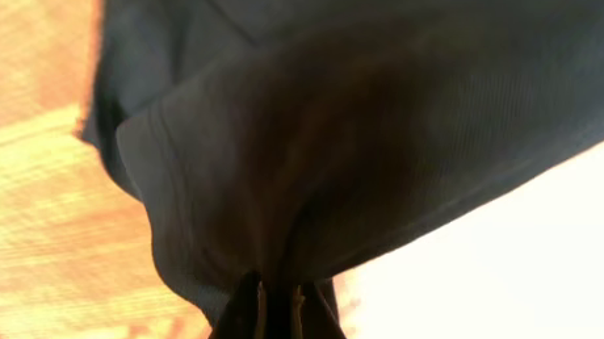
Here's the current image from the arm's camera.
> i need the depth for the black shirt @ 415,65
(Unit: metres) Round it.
0.22
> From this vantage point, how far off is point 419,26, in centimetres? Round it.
21
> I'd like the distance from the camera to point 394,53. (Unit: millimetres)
220
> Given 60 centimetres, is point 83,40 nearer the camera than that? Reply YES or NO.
YES
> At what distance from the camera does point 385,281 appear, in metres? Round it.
0.27
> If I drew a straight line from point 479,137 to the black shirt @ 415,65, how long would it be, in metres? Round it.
0.05
